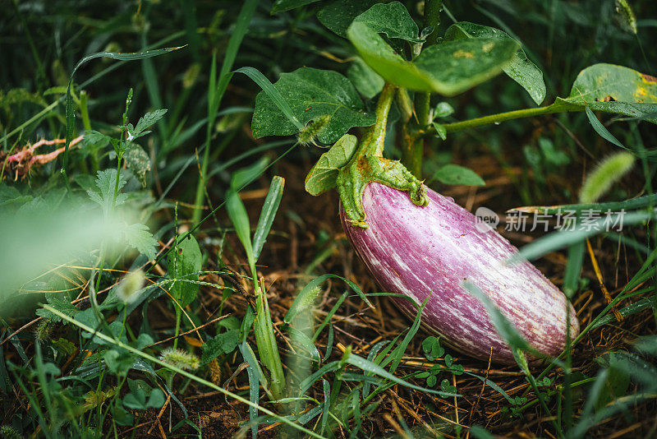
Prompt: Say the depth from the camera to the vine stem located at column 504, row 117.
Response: Looks like 39.6 centimeters.

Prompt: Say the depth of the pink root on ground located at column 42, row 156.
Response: Looks like 42.6 centimeters.

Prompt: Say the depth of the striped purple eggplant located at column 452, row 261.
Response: Looks like 37.5 centimeters.

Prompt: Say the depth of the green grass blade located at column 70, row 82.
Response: Looks like 37.1 centimeters.

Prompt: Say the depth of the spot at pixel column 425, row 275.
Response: Looks like 37.6 centimeters.

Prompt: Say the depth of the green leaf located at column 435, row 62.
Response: Looks like 31.2 centimeters.

